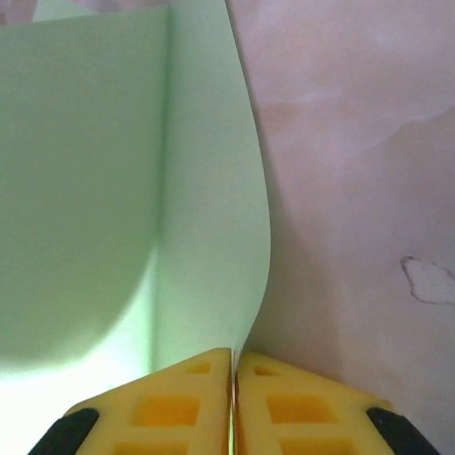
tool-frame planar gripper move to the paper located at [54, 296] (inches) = 1.8 left, then 0.5 up
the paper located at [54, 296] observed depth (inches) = 3.9
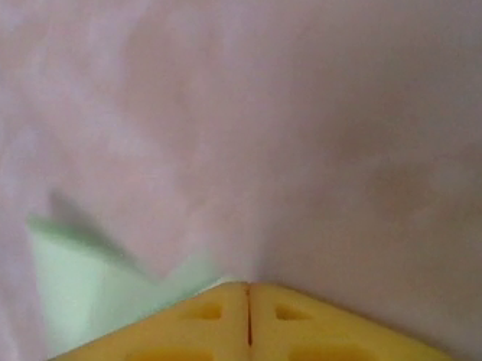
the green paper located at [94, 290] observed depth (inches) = 5.3
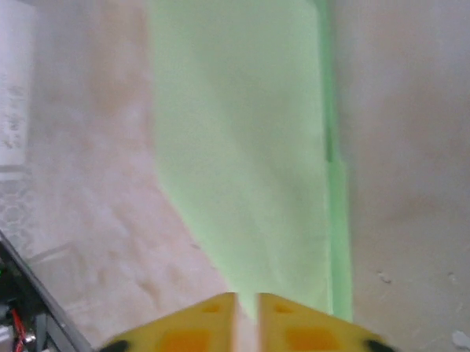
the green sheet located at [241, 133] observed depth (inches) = 4.7
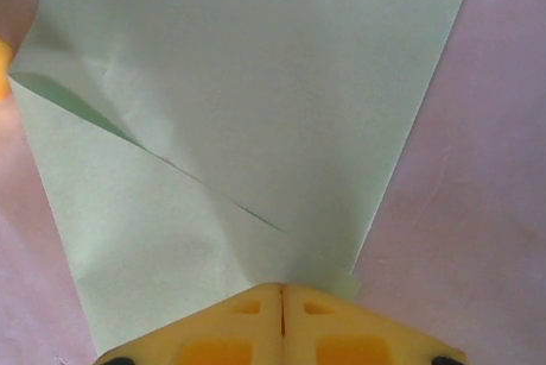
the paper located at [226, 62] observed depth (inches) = 3.9
